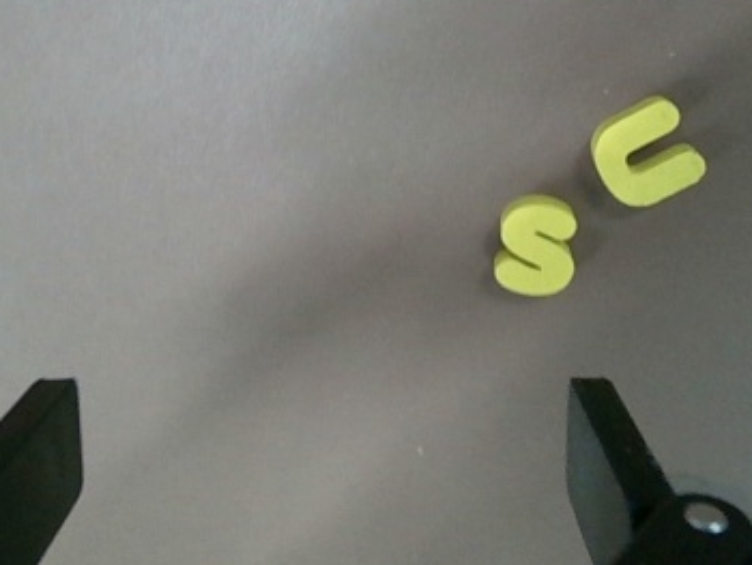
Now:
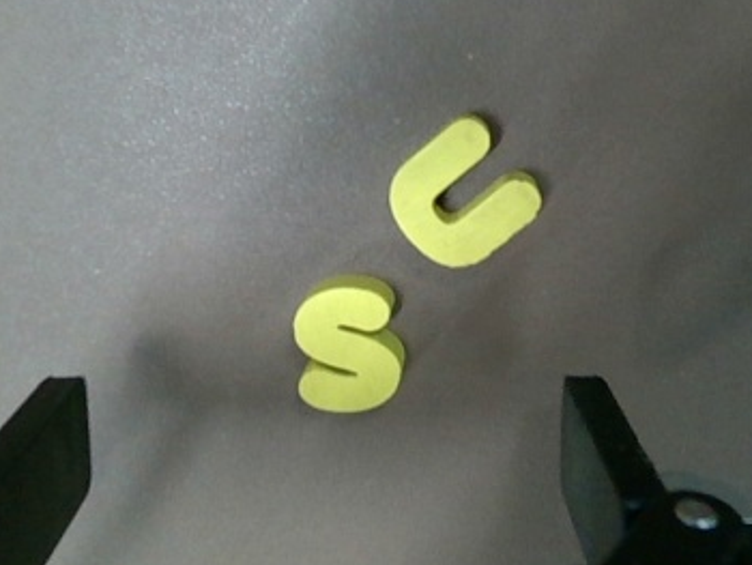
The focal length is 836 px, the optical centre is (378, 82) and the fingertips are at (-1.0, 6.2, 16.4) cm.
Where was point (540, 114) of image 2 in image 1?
[718, 108]
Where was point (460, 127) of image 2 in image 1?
[659, 106]
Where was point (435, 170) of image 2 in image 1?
[632, 133]
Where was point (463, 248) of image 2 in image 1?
[639, 192]
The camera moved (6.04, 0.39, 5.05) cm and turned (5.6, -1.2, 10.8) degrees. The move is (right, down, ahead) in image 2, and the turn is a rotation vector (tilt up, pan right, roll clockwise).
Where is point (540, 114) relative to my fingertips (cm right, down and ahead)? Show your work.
In image 1: (718, 108)
Lens distortion: small
Without the rotation = (718, 108) rotated by (-5.6, 1.2, -10.8) degrees = (747, 123)
Shift in x = 747 − 540 = 207 px
Pixels from centre = 747 − 378 = 369 px
Depth = (focal length × move right − pixels from centre × move ahead) ÷ shift = (836 × 6.04 − 369 × 5.05) ÷ 207 = (5049.44 − 1863.45) ÷ 207 = 3185.99 ÷ 207 = 15.4 cm
Right of the camera = (x − centre x) × depth ÷ focal length = (540 − 378) × 15.4 ÷ 836 = 3.0 cm
Down from the camera = (y − centre y) × depth ÷ focal length = (114 − 82) × 15.4 ÷ 836 = 0.6 cm
From the fingertips = (right, down, depth) − fingertips = (3.0, 0.6, 15.4) − (-1.0, 6.2, 16.4) = (4.0, -5.6, -1.0) cm
Between the fingers? no
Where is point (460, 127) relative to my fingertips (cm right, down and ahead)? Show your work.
In image 1: (659, 106)
Lens distortion: small
Without the rotation = (659, 106) rotated by (-5.6, 1.2, -10.8) degrees = (687, 133)
Shift in x = 687 − 460 = 227 px
Pixels from centre = 687 − 378 = 309 px
Depth = (focal length × move right − pixels from centre × move ahead) ÷ shift = (836 × 6.04 − 309 × 5.05) ÷ 227 = (5049.44 − 1560.45) ÷ 227 = 3488.99 ÷ 227 = 15.4 cm
Right of the camera = (x − centre x) × depth ÷ focal length = (460 − 378) × 15.4 ÷ 836 = 1.5 cm
Down from the camera = (y − centre y) × depth ÷ focal length = (127 − 82) × 15.4 ÷ 836 = 0.8 cm
From the fingertips = (right, down, depth) − fingertips = (1.5, 0.8, 15.4) − (-1.0, 6.2, 16.4) = (2.5, -5.4, -1.0) cm
Between the fingers? no
